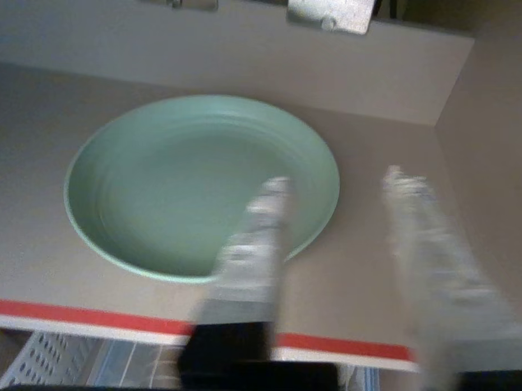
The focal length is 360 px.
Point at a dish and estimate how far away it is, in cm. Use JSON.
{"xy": [198, 178], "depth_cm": 30.5}
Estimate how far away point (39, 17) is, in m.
0.353
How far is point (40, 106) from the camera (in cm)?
34.7
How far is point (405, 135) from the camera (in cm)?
38.8
